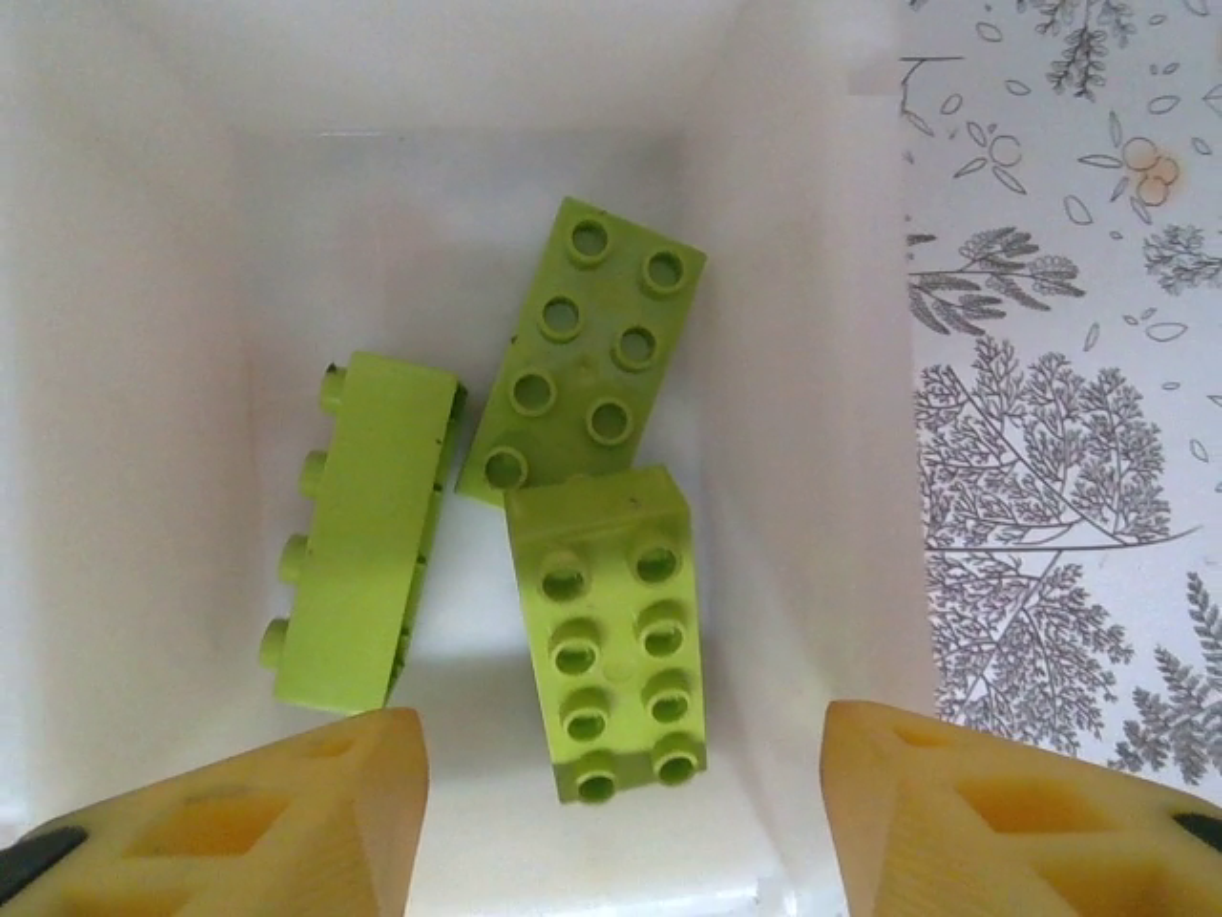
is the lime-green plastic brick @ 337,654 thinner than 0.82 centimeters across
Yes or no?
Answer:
No
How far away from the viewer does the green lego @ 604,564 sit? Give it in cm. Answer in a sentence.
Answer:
The distance from the camera to the green lego @ 604,564 is 13.1 centimeters.
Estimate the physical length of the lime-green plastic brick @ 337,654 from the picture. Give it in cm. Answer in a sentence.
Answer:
Taking its longest dimension, the lime-green plastic brick @ 337,654 measures about 6.3 centimeters.
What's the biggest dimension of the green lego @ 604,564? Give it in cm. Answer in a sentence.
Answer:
In the real world, the longest dimension of the green lego @ 604,564 is about 6.2 centimeters.
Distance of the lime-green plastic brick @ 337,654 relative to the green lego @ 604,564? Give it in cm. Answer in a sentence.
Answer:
The actual distance between the green lego @ 604,564 and the lime-green plastic brick @ 337,654 is close to 5.0 centimeters.
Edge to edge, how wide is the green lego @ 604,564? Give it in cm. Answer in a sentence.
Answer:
For the green lego @ 604,564, the width is 3.1 centimeters.
